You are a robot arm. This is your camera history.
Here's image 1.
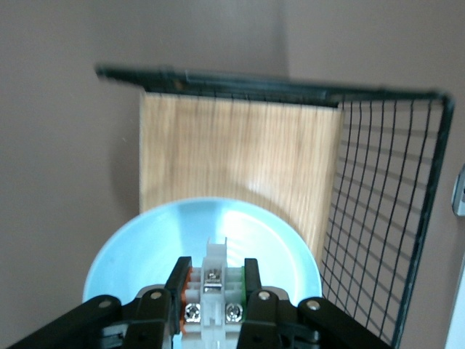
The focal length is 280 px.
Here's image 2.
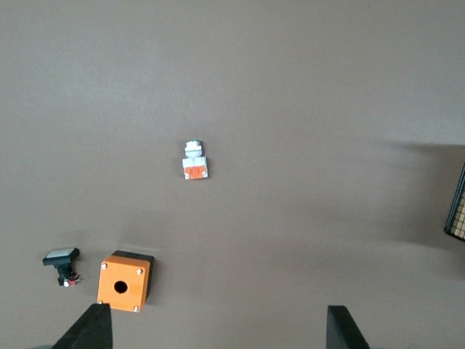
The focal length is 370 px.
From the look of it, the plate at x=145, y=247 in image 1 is 8.5 in from the camera.
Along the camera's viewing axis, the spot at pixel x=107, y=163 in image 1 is 14.0 in out.
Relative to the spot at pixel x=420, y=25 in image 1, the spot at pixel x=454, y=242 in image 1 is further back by 3.3 in.
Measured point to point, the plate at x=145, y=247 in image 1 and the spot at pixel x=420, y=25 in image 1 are 16.5 in apart.
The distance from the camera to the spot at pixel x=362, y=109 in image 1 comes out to 14.8 in.
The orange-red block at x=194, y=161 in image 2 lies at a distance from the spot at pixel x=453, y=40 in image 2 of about 18.6 in.
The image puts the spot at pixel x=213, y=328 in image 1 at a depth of 4.7 in.
